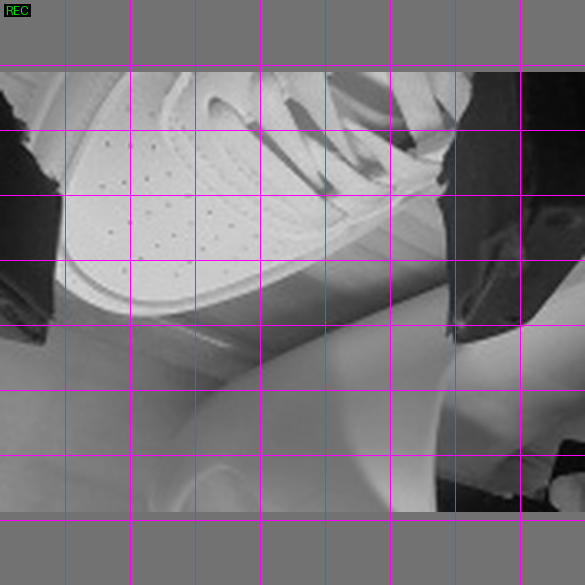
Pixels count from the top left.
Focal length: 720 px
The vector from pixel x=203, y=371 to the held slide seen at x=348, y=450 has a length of 92 millimeters.
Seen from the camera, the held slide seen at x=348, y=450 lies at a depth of 262 millimeters.
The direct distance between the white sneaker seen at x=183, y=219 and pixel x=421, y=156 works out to 69 millimeters.
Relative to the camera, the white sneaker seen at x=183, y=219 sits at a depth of 199 millimeters.
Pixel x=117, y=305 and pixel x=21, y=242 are 134 millimeters apart.
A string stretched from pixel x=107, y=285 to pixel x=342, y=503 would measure 117 millimeters.
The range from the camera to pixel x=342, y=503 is 261 millimeters.
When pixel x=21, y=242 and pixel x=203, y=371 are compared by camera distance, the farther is pixel x=203, y=371.
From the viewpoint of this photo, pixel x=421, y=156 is 164 millimeters away.
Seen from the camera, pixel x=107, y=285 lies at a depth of 219 millimeters.
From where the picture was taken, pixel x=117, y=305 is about 224 millimeters away.
